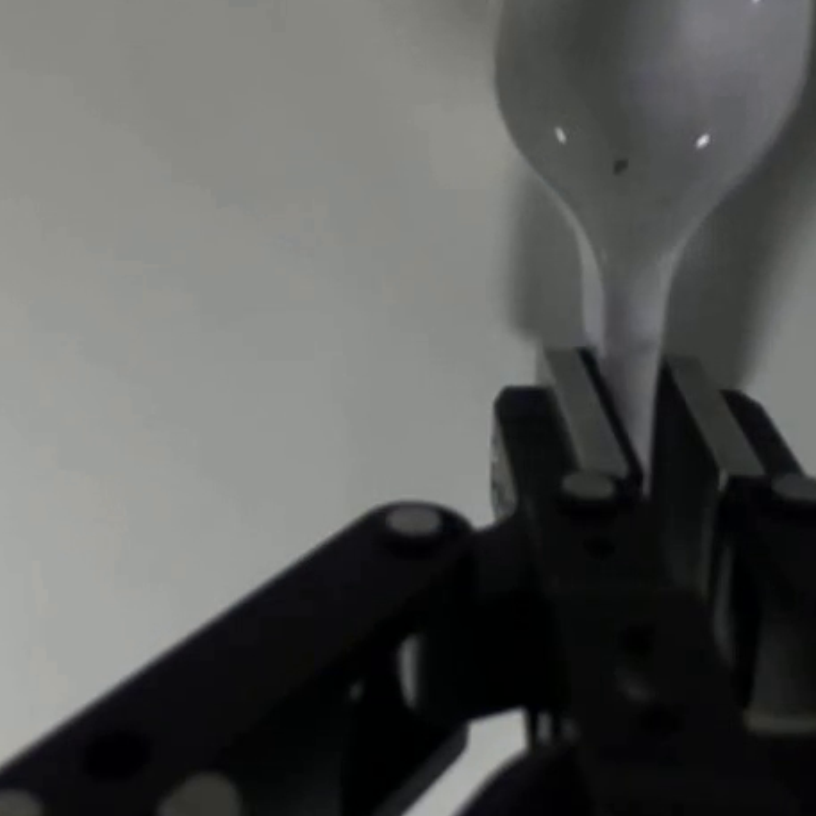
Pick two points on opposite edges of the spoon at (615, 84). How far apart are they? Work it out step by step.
Physical size ~ 3.9 cm
Edge pixels: (493, 84), (804, 84)
Size in the image = 804 - 493 = 311 px
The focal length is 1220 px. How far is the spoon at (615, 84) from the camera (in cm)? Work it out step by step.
Distance = focal length * physical size / size in the image = 1220 * 3.9 / 311 = 15.3 cm
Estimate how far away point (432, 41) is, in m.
0.168
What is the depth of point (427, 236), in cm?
17.5
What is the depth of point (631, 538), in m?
0.116
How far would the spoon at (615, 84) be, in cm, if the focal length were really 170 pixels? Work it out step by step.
Distance = focal length * physical size / size in the image = 170 * 3.9 / 311 = 2.1 cm
